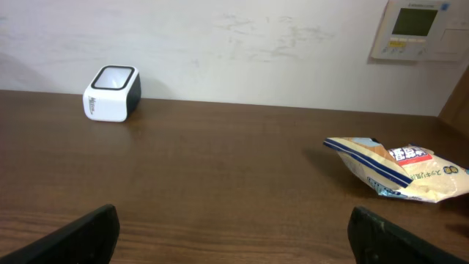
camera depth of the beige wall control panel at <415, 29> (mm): 526
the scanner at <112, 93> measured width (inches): 4.8
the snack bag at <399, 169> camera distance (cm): 29.6
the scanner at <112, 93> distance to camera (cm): 48.2
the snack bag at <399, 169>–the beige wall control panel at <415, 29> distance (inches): 16.2
